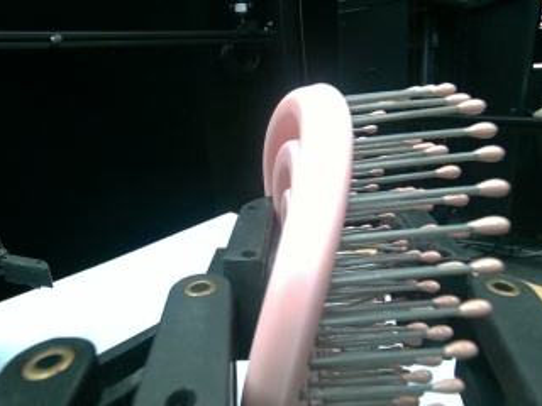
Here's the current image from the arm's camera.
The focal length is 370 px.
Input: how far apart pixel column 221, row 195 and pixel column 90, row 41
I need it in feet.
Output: Pixel column 221, row 195 and pixel column 90, row 41 sit about 2.2 feet from each other.
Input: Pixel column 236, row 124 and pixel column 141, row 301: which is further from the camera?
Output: Ranking pixel column 236, row 124 and pixel column 141, row 301 by depth, the farther comes out as pixel column 236, row 124.
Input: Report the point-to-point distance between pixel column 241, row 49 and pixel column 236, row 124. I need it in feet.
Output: Taking depth into account, pixel column 241, row 49 and pixel column 236, row 124 are 0.9 feet apart.
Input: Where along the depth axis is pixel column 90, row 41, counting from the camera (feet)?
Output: The estimated depth of pixel column 90, row 41 from the camera is 3.4 feet.
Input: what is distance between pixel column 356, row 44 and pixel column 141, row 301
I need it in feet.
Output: distance from pixel column 356, row 44 to pixel column 141, row 301 is roughly 4.4 feet
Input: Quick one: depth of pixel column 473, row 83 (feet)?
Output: From where the picture was taken, pixel column 473, row 83 is about 5.6 feet away.
